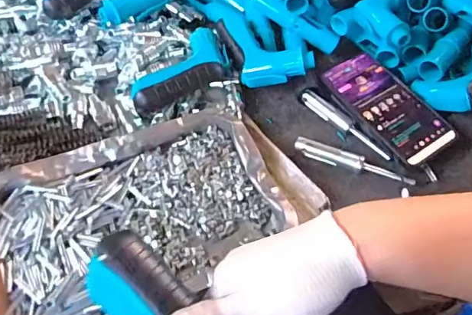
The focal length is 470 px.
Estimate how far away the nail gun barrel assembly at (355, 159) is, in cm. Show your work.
Edge pixels: (293, 144), (416, 183)
Actual span parallel to the image plane ~ 13.6 cm
Span in pixels = sqrt((416 - 293)**2 + (183 - 144)**2) = 129 px
Distance from the camera = focal length * actual span / span in pixels = 470 * 13.6 / 129 = 49.6 cm
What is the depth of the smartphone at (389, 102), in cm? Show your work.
Edge pixels: (336, 64), (438, 153)
Actual span parallel to the image plane ~ 15.5 cm
Span in pixels = sqrt((438 - 336)**2 + (153 - 64)**2) = 135 px
Distance from the camera = focal length * actual span / span in pixels = 470 * 15.5 / 135 = 54.0 cm
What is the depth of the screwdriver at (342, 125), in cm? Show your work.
Edge pixels: (300, 95), (391, 158)
Actual span parallel to the image plane ~ 12.8 cm
Span in pixels = sqrt((391 - 300)**2 + (158 - 95)**2) = 111 px
Distance from the camera = focal length * actual span / span in pixels = 470 * 12.8 / 111 = 54.2 cm
